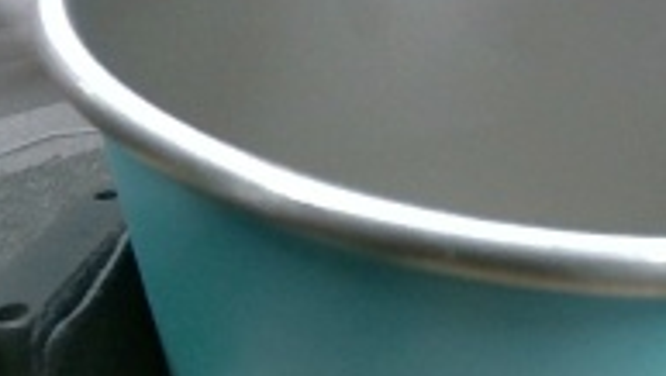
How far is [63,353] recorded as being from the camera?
2.80 inches

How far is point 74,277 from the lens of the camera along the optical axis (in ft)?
0.247

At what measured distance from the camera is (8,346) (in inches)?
2.65

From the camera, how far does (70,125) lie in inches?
65.03

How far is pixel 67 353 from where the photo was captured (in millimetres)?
71

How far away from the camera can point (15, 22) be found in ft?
6.702

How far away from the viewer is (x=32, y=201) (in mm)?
1442

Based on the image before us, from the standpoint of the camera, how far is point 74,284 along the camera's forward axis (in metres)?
0.075
